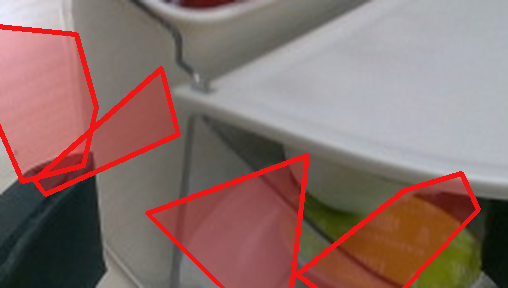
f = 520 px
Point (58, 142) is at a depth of 10.0 in.
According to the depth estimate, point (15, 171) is 9.3 in from the camera.
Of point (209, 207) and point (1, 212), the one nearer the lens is point (1, 212).
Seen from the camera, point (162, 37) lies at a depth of 4.4 in.
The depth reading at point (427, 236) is 5.5 in.
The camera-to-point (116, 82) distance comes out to 5.4 in.
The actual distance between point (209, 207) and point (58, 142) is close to 5.1 in.
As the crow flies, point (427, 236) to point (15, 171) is 7.2 in.
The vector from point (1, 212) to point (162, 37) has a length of 2.1 in.
